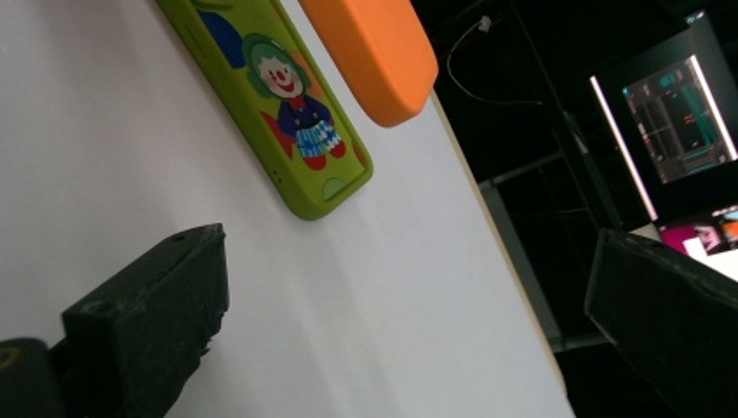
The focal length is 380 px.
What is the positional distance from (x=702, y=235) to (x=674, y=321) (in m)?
1.56

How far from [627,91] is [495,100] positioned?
411mm

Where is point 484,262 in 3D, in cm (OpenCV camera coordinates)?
(11.3, 5.2, 36.8)

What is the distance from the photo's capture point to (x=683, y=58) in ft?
3.74

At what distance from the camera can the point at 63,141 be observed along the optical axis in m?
0.12

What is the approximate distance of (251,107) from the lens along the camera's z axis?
172mm

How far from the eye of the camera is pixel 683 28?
1.12m

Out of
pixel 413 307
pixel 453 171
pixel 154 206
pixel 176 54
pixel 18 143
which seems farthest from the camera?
pixel 453 171

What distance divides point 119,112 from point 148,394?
0.11m

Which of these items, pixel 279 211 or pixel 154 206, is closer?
pixel 154 206

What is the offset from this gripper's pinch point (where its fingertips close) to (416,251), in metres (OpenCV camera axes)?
(0.025, 0.024, 0.158)

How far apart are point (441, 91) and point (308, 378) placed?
1458 millimetres

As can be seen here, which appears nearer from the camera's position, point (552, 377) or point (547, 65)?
point (552, 377)

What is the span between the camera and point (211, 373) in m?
0.13

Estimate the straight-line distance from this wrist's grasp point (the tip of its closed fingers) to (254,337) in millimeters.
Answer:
75

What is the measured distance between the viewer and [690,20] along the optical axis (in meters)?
1.11

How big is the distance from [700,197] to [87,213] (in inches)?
63.19

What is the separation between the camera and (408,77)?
0.11 m

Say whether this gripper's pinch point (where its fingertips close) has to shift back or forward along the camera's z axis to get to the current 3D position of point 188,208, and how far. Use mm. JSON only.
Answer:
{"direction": "forward", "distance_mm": 30}

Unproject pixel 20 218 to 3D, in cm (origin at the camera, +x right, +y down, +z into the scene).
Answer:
(-9.4, 0.3, 10.2)

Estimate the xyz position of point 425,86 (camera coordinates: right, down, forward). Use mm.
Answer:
(18, -39, 121)

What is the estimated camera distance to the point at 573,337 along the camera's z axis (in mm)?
1549

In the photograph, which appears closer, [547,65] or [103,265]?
[103,265]

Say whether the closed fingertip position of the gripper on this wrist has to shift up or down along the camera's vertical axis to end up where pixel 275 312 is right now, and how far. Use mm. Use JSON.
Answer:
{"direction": "down", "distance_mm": 36}

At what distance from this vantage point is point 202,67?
169 millimetres

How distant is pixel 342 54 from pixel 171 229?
3.44 inches

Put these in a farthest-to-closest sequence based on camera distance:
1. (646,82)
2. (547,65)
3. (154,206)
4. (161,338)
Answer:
(547,65) → (646,82) → (154,206) → (161,338)
